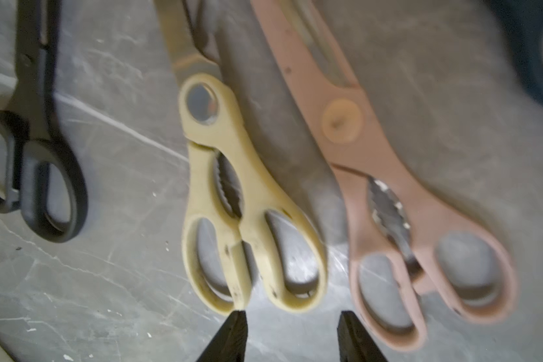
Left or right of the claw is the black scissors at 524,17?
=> Hmm, right.
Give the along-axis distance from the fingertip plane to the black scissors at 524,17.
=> 30 millimeters more.
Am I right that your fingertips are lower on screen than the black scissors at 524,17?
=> Yes.
